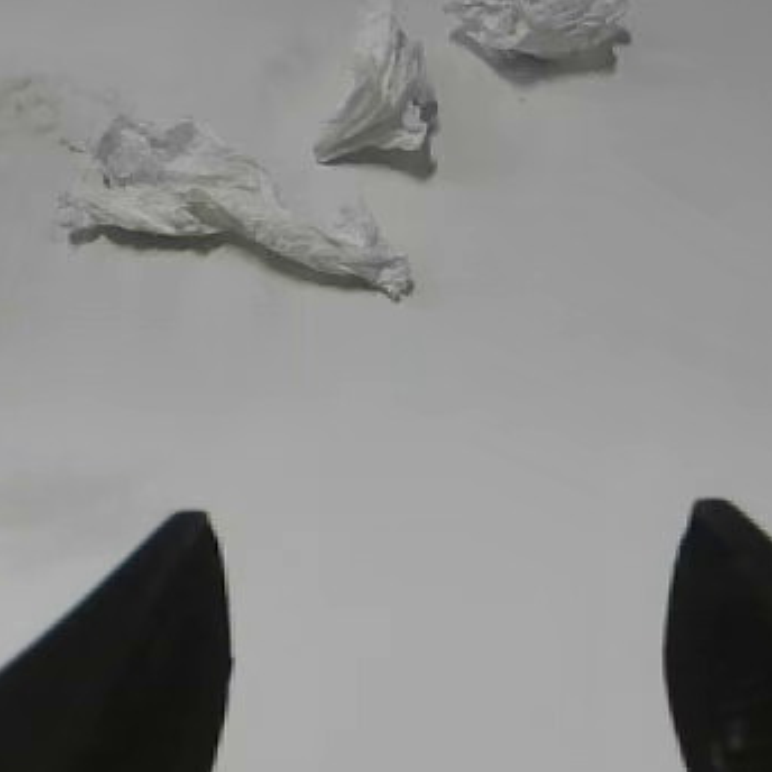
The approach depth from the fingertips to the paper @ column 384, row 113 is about 34.2cm.
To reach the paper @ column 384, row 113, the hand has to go left.
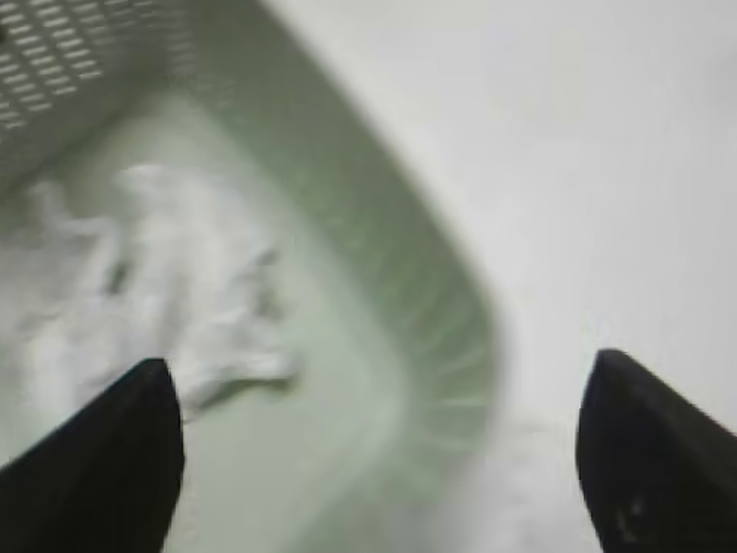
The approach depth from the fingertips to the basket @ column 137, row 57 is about 26.1cm.
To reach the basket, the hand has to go left.
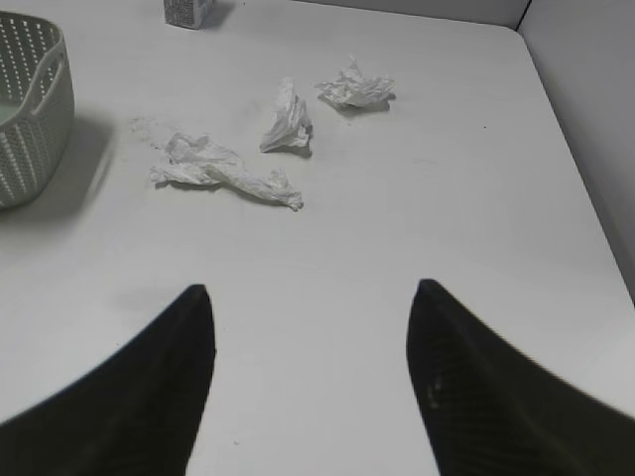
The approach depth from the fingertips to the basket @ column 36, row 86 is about 26.6cm.
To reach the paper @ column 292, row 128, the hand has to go left.
